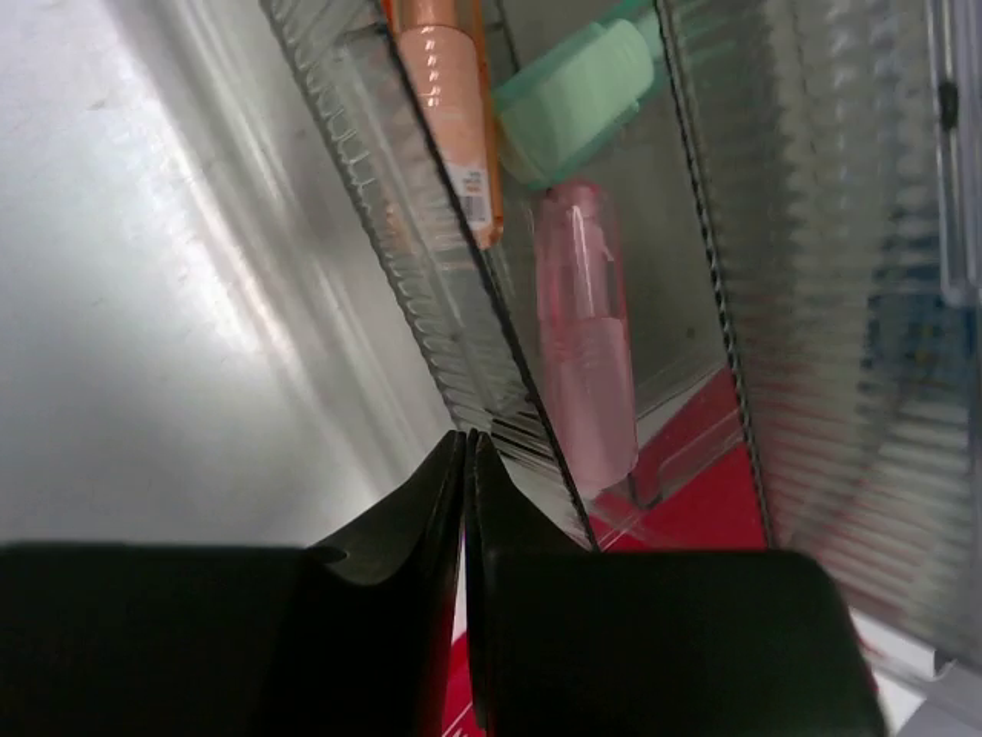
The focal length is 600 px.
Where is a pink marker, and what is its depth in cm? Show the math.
Location: (588, 392)
Endpoints: (573, 182), (595, 493)
Apparent size = √((595 − 573)² + (493 − 182)²) = 312 px
True size ≈ 8.5 cm
Depth = focal length × true size / apparent size = 600 × 8.5 / 312 = 16.3 cm
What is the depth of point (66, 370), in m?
0.166
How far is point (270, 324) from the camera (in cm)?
19.1
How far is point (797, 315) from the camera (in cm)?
12.7
